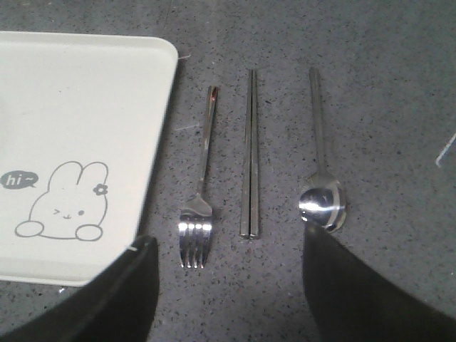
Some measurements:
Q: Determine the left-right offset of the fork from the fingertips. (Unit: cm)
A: Around 2.7 cm to the left.
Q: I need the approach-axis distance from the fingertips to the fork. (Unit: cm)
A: I'd say 14.0 cm.
